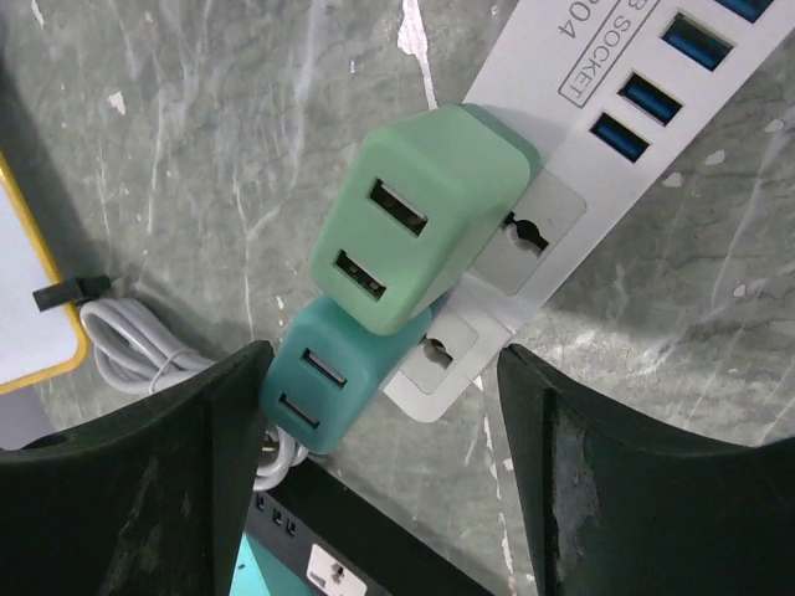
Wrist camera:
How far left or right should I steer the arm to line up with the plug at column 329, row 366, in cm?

Left by 1.5 cm

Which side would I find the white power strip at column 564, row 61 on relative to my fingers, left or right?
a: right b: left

a: right

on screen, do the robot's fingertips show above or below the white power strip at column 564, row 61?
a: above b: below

b: below

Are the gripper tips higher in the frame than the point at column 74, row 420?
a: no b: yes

b: yes

